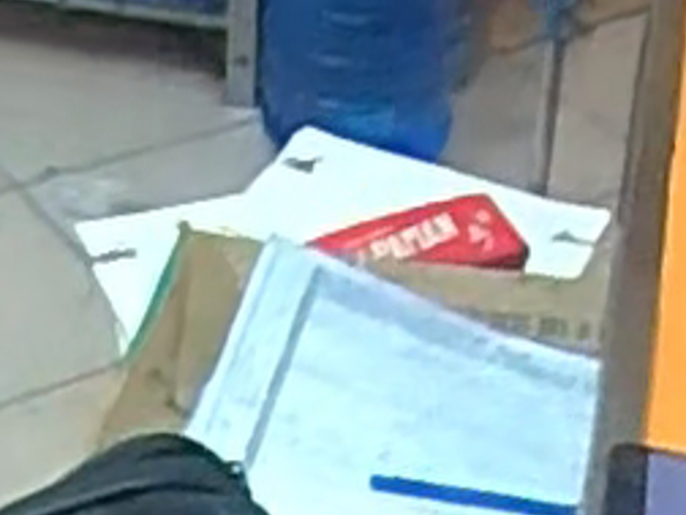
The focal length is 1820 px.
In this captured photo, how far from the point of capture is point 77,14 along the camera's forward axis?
2699 millimetres

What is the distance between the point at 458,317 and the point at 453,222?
0.204m

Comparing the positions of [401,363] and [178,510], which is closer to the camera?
[178,510]

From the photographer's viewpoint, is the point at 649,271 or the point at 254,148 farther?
the point at 254,148

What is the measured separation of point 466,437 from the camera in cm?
99.8

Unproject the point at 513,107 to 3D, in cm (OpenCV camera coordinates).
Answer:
(22.8, -20.1, 242.6)

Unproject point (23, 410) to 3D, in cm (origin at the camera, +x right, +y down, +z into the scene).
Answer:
(-33.9, 16.1, 196.7)

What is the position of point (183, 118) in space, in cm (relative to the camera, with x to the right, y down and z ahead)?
(-21.6, -19.0, 249.1)

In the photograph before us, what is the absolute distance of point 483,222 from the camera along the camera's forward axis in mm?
1244

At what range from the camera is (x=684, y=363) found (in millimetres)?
1015

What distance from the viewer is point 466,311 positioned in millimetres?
1061

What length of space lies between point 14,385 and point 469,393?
1189 mm

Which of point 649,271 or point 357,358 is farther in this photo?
point 357,358

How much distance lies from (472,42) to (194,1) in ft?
1.400

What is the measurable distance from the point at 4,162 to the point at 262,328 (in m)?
1.426

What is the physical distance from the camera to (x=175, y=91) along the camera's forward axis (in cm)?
262.6

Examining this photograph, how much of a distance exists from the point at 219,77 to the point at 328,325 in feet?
5.447

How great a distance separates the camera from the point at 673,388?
101.0 centimetres

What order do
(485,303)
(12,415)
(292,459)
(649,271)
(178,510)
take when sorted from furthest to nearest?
(12,415) → (485,303) → (292,459) → (649,271) → (178,510)

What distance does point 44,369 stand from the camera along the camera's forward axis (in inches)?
83.72

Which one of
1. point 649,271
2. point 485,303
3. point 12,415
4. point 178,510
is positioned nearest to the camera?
point 178,510

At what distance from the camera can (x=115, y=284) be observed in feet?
4.937

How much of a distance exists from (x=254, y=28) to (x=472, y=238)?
1.292m
